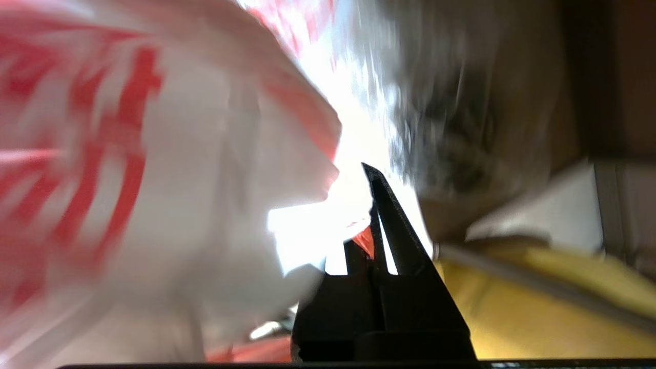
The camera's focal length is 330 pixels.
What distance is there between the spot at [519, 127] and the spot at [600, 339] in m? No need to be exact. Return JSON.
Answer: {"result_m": 0.22}
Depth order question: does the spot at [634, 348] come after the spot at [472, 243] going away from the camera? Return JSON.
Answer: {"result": false}
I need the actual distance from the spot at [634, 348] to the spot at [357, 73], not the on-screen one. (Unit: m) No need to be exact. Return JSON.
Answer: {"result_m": 0.31}
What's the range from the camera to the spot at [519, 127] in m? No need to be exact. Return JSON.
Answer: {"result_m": 0.37}
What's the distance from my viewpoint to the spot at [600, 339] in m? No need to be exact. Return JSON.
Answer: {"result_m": 0.24}
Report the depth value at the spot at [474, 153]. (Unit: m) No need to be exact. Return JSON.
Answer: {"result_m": 0.35}
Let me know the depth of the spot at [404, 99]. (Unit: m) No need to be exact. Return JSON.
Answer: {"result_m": 0.34}
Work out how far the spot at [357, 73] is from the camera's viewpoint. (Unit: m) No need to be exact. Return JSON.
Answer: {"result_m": 0.33}
